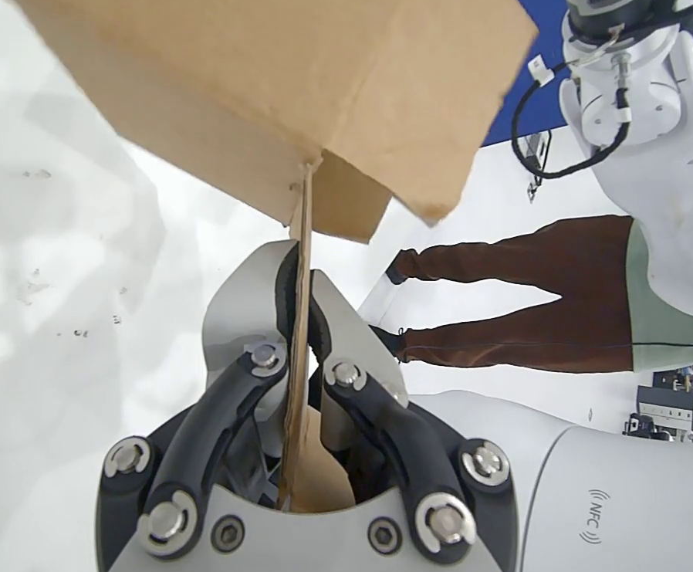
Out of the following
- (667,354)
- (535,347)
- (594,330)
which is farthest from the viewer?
(535,347)

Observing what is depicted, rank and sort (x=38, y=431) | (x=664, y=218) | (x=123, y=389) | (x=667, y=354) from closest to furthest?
(x=38, y=431) → (x=123, y=389) → (x=664, y=218) → (x=667, y=354)

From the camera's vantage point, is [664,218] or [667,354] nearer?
[664,218]

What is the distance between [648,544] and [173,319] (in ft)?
1.149

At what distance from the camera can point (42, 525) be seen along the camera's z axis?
178mm

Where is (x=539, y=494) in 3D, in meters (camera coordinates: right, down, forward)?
(0.142, 0.153, 0.284)

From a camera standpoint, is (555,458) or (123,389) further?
(555,458)

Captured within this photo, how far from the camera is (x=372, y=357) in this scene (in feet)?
0.298

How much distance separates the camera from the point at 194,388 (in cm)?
24.6

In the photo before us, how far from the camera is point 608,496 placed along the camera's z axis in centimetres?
27.9

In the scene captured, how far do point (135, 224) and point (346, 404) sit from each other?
19.8cm

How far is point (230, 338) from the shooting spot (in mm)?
90

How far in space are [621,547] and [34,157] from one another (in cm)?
43.6

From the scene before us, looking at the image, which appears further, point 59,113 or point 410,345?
point 410,345

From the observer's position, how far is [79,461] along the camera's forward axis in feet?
0.631

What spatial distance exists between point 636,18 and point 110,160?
36.6 cm

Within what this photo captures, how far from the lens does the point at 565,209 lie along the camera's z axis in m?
2.854

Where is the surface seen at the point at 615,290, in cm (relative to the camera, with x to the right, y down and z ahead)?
(58.7, 1.0, 85.6)

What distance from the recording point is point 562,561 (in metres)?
0.256

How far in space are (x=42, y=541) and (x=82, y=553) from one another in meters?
0.025

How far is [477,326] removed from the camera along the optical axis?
44.79 inches

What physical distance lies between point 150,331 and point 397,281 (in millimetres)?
1235

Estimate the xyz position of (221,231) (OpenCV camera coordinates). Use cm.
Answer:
(-9.1, -4.0, 26.1)
